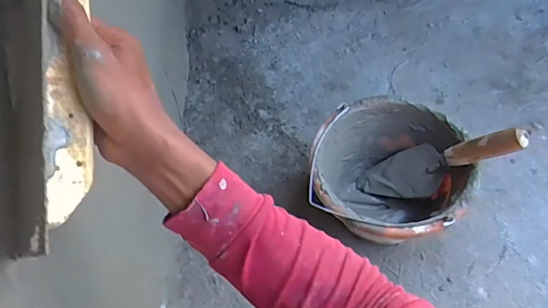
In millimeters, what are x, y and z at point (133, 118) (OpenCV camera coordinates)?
(-98, -25, 323)

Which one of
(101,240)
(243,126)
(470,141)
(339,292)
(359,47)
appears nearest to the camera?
(339,292)

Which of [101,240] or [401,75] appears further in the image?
[401,75]

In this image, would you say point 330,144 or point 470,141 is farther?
point 330,144

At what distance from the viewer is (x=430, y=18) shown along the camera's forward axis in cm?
111.8

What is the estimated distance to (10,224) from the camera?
1.107 feet

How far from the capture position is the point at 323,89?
39.47 inches

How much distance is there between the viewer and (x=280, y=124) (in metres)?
0.968

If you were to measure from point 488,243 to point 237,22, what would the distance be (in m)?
0.752

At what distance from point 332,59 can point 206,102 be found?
30.6 centimetres

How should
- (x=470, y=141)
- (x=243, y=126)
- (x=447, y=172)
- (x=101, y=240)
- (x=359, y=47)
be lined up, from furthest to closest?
(x=359, y=47) > (x=243, y=126) > (x=447, y=172) > (x=470, y=141) > (x=101, y=240)

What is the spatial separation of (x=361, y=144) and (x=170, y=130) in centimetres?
54.7

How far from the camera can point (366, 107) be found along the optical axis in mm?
777

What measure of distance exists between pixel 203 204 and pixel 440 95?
77.6 cm

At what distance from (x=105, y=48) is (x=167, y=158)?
0.088m

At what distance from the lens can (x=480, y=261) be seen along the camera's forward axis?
0.777 meters

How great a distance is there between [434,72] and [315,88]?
26.2 cm

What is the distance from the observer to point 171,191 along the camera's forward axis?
35.0 cm

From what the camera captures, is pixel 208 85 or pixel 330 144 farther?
pixel 208 85

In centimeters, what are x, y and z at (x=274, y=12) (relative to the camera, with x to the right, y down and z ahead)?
(0.1, -35.3, 115.2)

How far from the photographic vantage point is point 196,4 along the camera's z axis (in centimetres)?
118.4

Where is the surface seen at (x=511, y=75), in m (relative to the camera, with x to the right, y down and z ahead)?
(0.522, -0.173, 1.013)

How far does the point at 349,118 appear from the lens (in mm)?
779
